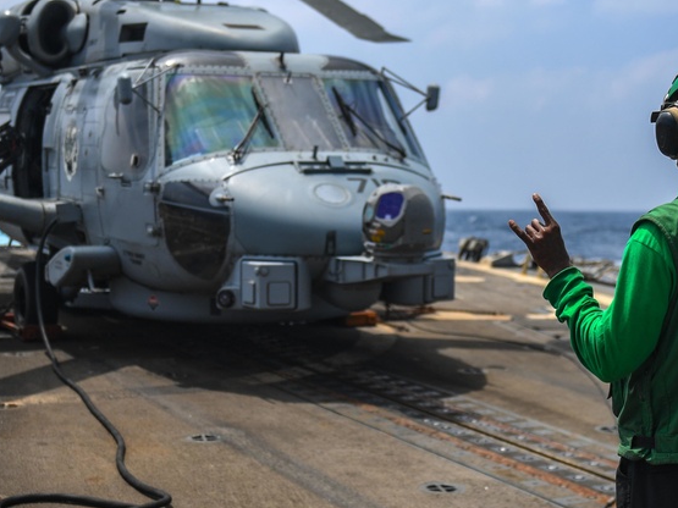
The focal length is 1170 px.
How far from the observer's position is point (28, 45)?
43.3ft

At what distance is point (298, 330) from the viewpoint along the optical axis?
42.6 ft

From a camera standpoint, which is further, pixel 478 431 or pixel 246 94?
pixel 246 94

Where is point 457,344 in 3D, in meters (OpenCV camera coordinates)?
(1.26, 0.97, 12.38)

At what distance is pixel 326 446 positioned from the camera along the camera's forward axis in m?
7.78

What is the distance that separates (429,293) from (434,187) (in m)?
1.13

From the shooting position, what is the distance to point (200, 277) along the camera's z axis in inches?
411

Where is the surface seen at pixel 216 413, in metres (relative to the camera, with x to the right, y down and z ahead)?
(-0.91, 1.19, 8.75)

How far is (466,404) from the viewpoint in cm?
931

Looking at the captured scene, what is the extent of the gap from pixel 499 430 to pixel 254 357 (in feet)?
11.5

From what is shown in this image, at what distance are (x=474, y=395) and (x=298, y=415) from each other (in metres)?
1.75

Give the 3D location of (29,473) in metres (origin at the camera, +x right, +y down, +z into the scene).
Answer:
(-1.80, 1.28, 6.88)

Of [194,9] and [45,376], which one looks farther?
[194,9]

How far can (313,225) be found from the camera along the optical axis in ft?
32.2

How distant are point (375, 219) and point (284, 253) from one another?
2.73ft

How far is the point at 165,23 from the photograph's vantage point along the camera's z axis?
11.8 meters

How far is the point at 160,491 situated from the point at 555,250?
3672mm

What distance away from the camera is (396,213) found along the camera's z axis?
964cm

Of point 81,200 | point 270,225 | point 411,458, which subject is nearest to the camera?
point 411,458

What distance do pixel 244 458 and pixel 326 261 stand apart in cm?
285

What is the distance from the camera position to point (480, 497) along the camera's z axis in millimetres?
6646

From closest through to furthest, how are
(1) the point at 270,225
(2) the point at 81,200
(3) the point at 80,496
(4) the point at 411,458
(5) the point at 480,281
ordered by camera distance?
(3) the point at 80,496, (4) the point at 411,458, (1) the point at 270,225, (2) the point at 81,200, (5) the point at 480,281

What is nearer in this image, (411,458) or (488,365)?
(411,458)
